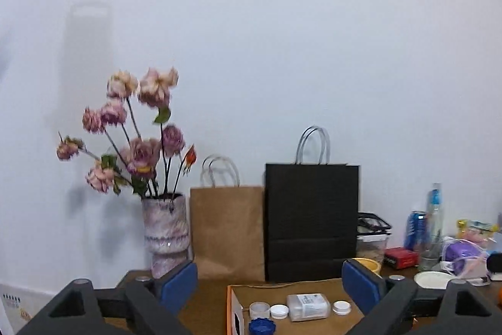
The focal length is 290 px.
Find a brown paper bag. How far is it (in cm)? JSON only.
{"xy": [226, 215], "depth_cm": 79.1}
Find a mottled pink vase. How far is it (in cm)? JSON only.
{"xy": [167, 229], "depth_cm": 71.5}
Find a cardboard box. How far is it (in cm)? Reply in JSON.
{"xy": [328, 329], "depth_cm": 54.6}
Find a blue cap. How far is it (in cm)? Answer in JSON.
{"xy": [260, 327], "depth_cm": 52.8}
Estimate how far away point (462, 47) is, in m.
0.85
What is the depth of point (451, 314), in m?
0.07
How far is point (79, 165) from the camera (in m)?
0.78
